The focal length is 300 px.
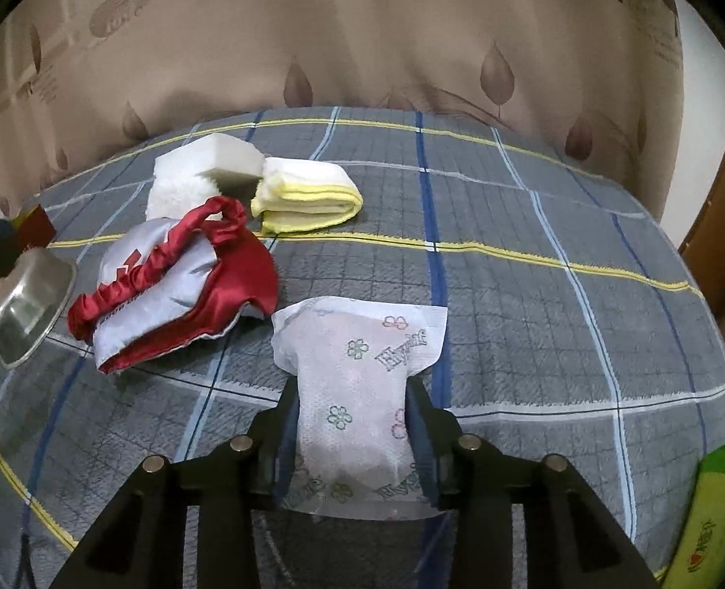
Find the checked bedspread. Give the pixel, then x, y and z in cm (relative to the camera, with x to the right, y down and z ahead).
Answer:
(551, 320), at (11.0, 1.3, 15.1)

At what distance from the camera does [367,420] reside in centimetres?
9.8

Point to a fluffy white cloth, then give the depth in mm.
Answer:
(173, 197), 160 mm

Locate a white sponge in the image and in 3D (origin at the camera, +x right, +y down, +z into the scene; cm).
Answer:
[217, 163], at (-9.4, -8.8, 16.9)

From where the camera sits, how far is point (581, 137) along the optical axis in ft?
1.07

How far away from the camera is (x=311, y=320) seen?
0.411ft

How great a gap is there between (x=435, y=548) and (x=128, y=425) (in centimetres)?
14.7

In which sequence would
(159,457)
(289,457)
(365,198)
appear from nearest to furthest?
(159,457)
(289,457)
(365,198)

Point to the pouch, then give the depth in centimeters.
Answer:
(178,290), 11.7 centimeters

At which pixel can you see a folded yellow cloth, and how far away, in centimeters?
(305,202), 18.3 centimeters

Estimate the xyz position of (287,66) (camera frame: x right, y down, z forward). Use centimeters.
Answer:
(-9.5, -30.6, 31.0)

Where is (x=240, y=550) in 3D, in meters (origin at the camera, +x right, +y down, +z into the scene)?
(-0.024, 0.050, 0.040)

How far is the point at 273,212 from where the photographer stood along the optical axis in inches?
7.50

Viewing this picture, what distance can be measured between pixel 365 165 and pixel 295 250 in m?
0.13

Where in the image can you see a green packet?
(712,516)

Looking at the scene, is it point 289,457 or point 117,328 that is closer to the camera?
point 289,457

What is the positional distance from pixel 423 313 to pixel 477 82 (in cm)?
36.5

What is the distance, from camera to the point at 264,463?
69 millimetres

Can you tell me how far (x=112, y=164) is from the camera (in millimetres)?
346

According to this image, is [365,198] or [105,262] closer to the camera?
[105,262]

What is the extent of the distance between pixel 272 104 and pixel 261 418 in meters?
0.42

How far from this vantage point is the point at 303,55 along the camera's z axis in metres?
0.29

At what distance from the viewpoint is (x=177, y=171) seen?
17.0 centimetres
